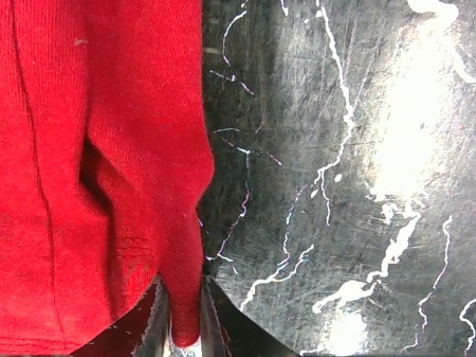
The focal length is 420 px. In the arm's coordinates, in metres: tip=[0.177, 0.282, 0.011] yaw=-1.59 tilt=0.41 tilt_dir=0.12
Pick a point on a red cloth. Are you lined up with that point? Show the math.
Red cloth: pixel (31, 164)
Spot straight below the gripper: (184, 286)
Offset right in the image ≈ -0.044 m
Offset up in the image ≈ 0.047 m
Image right, in the arm's axes = (cos(yaw), sin(yaw)) = (cos(-1.59), sin(-1.59)) = (-0.019, -1.000)
Image up, in the arm's axes = (-sin(yaw), cos(yaw)) = (1.000, -0.019)
Move = offset right * image right + offset up * image up = -0.044 * (-0.019, -1.000) + 0.047 * (1.000, -0.019) = (0.048, 0.043) m
New position = tip + move = (0.177, 0.282) + (0.048, 0.043) = (0.225, 0.325) m
Distance to move = sqrt(0.048^2 + 0.043^2) = 0.064 m
Lined up (within 0.02 m)? 0.064 >= 0.02, so no
